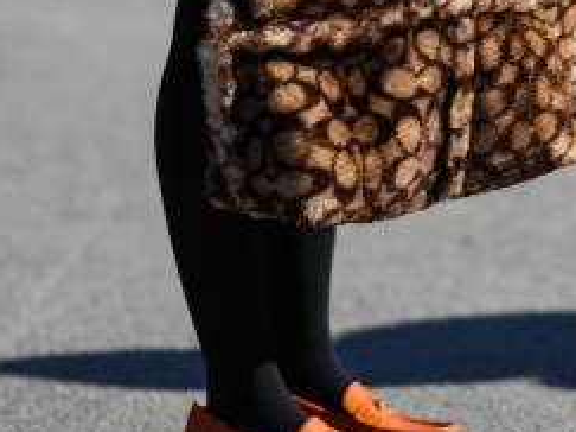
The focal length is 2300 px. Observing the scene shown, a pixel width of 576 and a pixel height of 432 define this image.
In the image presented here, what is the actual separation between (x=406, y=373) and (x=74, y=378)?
23.5 inches

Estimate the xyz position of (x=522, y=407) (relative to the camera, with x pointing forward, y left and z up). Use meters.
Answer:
(3.93, -0.40, -0.33)

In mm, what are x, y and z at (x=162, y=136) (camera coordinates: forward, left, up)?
(3285, 178, 113)

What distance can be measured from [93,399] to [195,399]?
7.0 inches

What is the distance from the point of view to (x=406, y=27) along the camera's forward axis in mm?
3135

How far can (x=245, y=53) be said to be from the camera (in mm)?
3050

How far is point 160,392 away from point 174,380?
70 millimetres

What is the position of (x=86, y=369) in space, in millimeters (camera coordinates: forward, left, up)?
(4237, 365, -277)

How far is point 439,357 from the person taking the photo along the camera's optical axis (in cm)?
423

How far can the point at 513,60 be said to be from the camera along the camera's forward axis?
3.24 metres

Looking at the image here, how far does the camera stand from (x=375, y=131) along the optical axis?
3130 mm

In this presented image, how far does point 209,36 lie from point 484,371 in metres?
1.28

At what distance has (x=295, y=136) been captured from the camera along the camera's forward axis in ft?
10.1

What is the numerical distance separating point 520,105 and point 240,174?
44cm

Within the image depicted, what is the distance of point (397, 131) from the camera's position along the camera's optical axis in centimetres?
314

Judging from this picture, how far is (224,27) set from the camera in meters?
3.04

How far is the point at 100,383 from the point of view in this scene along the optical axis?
13.6ft
